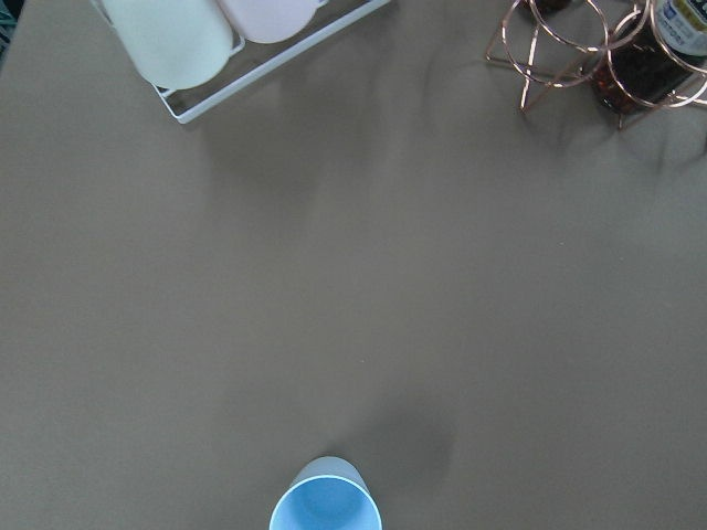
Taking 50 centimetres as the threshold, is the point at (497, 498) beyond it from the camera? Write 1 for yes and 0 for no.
0
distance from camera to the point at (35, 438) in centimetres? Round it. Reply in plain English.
The point at (35, 438) sits about 42 centimetres away.
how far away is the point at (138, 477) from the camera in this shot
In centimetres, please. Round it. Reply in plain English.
Roughly 42 centimetres from the viewpoint.
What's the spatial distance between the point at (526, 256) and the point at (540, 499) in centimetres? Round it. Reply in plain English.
roughly 21 centimetres
